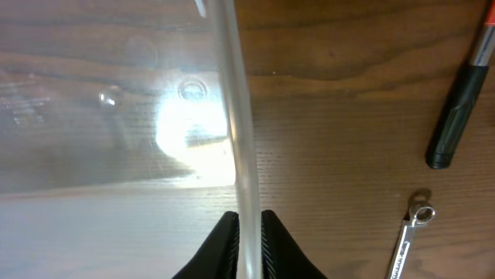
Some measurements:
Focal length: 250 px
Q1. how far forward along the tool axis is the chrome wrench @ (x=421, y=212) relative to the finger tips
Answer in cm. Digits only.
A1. 10.5

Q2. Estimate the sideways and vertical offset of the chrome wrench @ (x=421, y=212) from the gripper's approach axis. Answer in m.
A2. right: 0.158; down: 0.082

